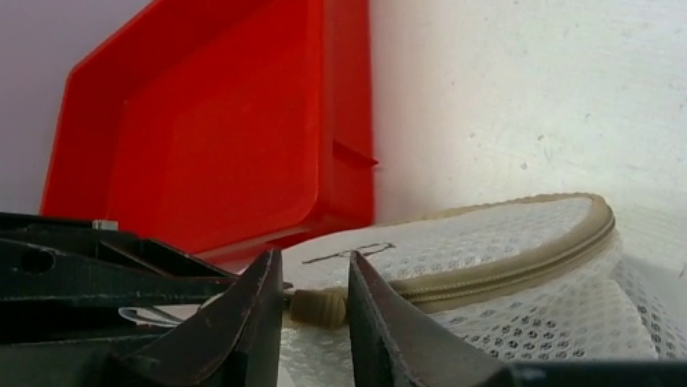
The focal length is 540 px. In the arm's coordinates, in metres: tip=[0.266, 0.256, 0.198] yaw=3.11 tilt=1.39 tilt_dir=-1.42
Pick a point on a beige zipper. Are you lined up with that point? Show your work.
Beige zipper: at (435, 292)
Where the gripper would land if lowered vertically: (569, 332)
Offset right in the picture: about 0.019 m, ignoring height (the point only appears left of the landing spot because of the viewpoint)
Offset up in the picture: about -0.010 m, ignoring height (the point only appears above the landing spot because of the viewpoint)
Picture right, in the arm's axes = (cos(yaw), sin(yaw)) = (cos(3.11), sin(3.11)) = (-1.000, 0.032)
Picture up, in the arm's axes = (-sin(yaw), cos(yaw)) = (-0.032, -1.000)
Move = offset right * picture right + offset up * picture up = 0.019 * (-1.000, 0.032) + (-0.010) * (-0.032, -1.000) = (-0.019, 0.011) m
Goal = tip + move = (0.266, 0.256) + (-0.019, 0.011) = (0.247, 0.267) m
Length of the move = sqrt((-0.019)^2 + 0.011^2) = 0.022 m
Lined up (within 0.02 m)? 0.022 >= 0.02, so no
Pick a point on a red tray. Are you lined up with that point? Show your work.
Red tray: at (215, 134)
Where the gripper would land if lowered vertically: (569, 332)
Offset right in the picture: about -0.302 m
Offset up in the picture: about 0.228 m
Picture right, in the arm's axes = (cos(yaw), sin(yaw)) = (cos(3.11), sin(3.11)) = (-1.000, 0.032)
Picture up, in the arm's axes = (-sin(yaw), cos(yaw)) = (-0.032, -1.000)
Move = offset right * picture right + offset up * picture up = -0.302 * (-1.000, 0.032) + 0.228 * (-0.032, -1.000) = (0.295, -0.238) m
Goal = tip + move = (0.266, 0.256) + (0.295, -0.238) = (0.561, 0.018) m
Length of the move = sqrt(0.295^2 + (-0.238)^2) = 0.379 m
Lined up (within 0.02 m)? 0.379 >= 0.02, so no
